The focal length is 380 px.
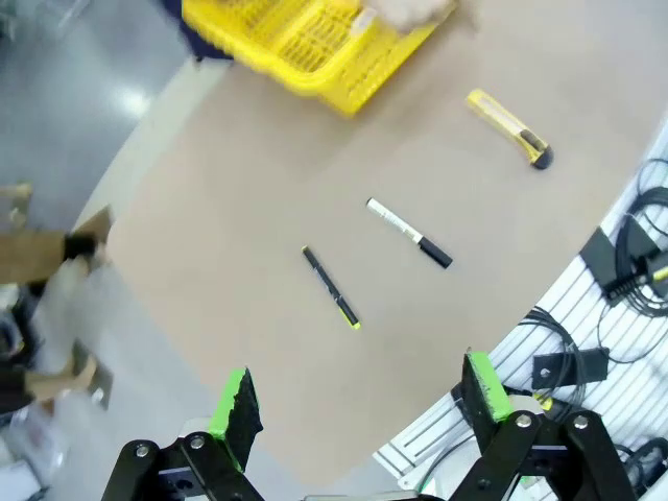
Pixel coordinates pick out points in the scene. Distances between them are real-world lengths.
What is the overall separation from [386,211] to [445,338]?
18.6 centimetres

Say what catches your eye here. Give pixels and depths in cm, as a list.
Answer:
- knife (508, 128): 45.7 cm

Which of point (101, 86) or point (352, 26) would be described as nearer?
point (352, 26)

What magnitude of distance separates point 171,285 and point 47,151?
2.29 meters

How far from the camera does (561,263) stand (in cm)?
43.8

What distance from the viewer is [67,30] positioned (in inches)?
79.73

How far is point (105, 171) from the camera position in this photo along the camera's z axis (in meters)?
1.79

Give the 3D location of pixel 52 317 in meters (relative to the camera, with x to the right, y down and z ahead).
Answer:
(-1.776, 0.404, 1.907)

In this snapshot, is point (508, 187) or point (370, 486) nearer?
point (508, 187)

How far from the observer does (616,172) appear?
41.6 centimetres

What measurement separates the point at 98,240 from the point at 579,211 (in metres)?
2.02

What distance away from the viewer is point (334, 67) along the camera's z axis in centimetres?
33.1

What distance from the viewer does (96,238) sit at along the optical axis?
170.2cm

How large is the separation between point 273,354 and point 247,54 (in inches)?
15.90

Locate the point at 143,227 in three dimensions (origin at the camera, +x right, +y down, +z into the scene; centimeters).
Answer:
(-33.5, -4.8, 61.1)

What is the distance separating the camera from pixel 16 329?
6.048 ft

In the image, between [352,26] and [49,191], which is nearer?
[352,26]

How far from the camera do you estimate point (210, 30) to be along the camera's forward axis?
1.211ft
